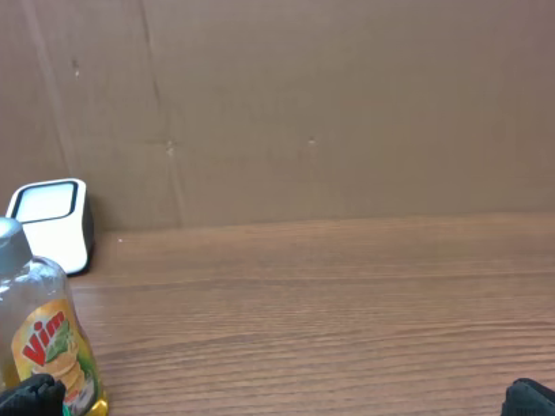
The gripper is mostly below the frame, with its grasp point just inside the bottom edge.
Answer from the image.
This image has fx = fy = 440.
[INFO] end effector lateral offset to the bottle at (29, 336): left by 15.9 centimetres
[INFO] the bottle at (29, 336) ahead of fingertips along the gripper's axis: 14.2 centimetres
